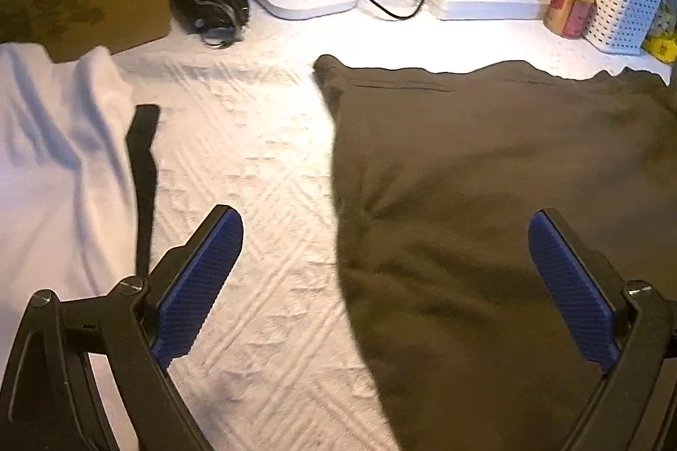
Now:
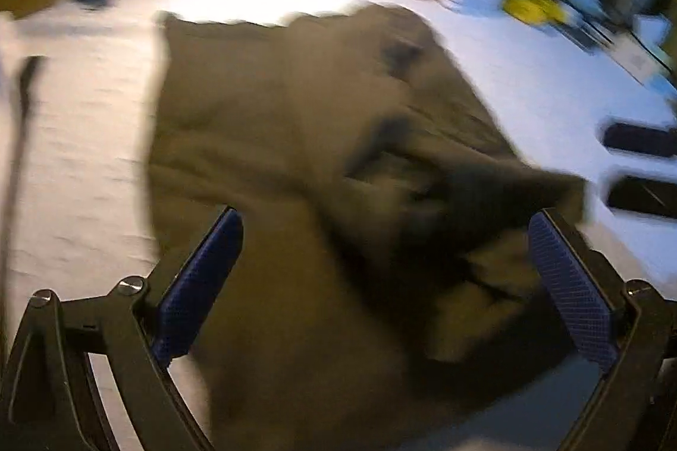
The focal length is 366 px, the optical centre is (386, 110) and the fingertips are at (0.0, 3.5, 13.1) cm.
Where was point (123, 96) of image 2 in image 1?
[278, 166]
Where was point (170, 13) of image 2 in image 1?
[330, 57]
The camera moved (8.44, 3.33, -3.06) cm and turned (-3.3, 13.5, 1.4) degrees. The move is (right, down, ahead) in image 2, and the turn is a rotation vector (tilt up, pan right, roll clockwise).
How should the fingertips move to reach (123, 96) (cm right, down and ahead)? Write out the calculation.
In image 1: (278, 166)
Lens distortion: too large to triangulate
Depth by eye ≈ 21.2 cm
Right of the camera ≈ -18.8 cm
Down from the camera ≈ -1.0 cm
From the fingertips = (right, down, depth) − fingertips = (-18.8, -1.0, 21.2) − (0.0, 3.5, 13.1) = (-18.8, -4.5, 8.1) cm
Between the fingers? no
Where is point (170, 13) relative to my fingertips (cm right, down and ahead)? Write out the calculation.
In image 1: (330, 57)
Lens distortion: too large to triangulate
Depth by eye ≈ 27.5 cm
Right of the camera ≈ -19.2 cm
Down from the camera ≈ -8.5 cm
From the fingertips = (right, down, depth) − fingertips = (-19.2, -8.5, 27.5) − (0.0, 3.5, 13.1) = (-19.2, -12.0, 14.4) cm
Between the fingers? no
